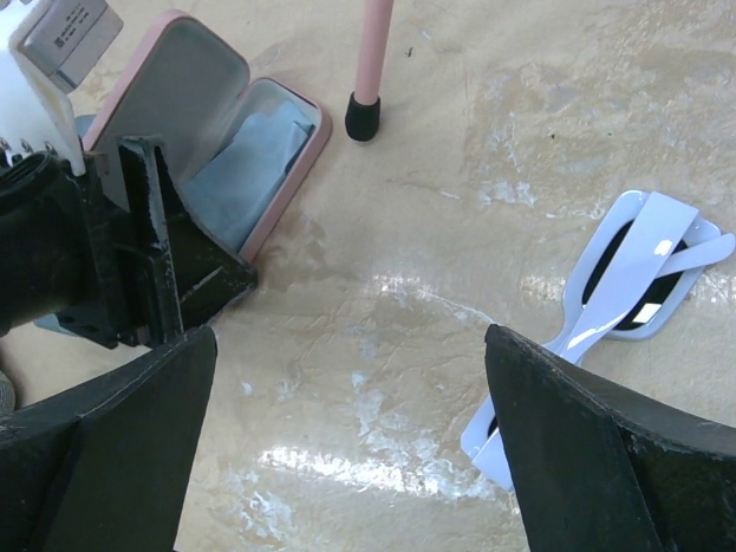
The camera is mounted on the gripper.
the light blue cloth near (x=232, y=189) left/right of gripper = left
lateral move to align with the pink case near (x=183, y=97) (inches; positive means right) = -4.0
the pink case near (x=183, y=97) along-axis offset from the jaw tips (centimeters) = 21.4
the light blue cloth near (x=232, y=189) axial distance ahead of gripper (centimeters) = 18.5
